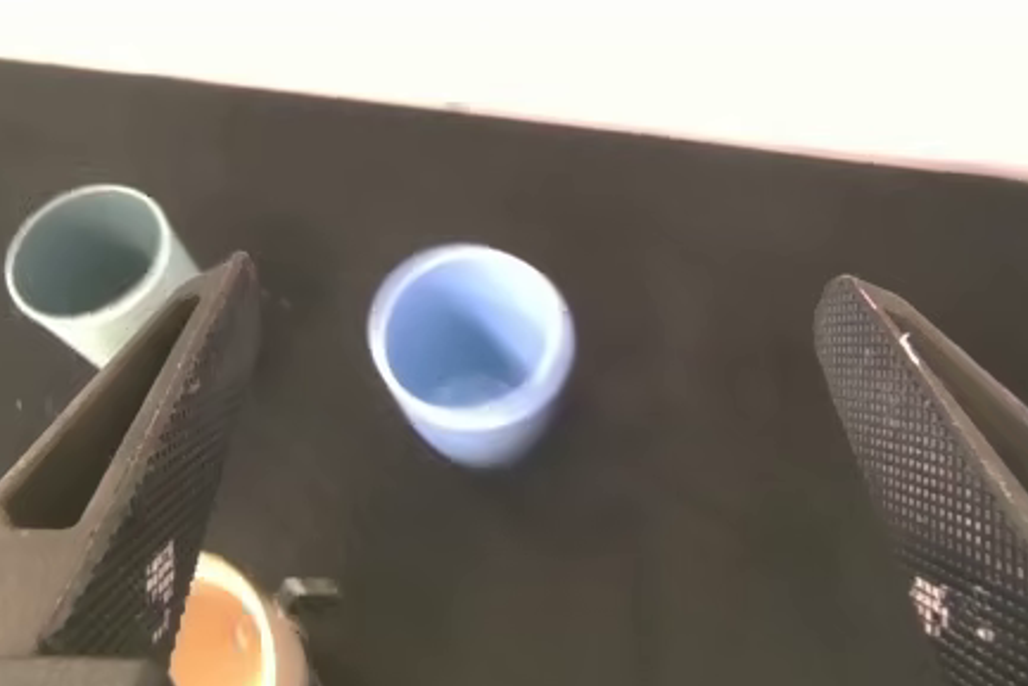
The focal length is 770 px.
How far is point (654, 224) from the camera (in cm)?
46.2
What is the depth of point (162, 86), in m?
0.507
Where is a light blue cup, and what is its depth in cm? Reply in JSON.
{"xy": [471, 324], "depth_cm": 37.4}
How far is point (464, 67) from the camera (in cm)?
50.2
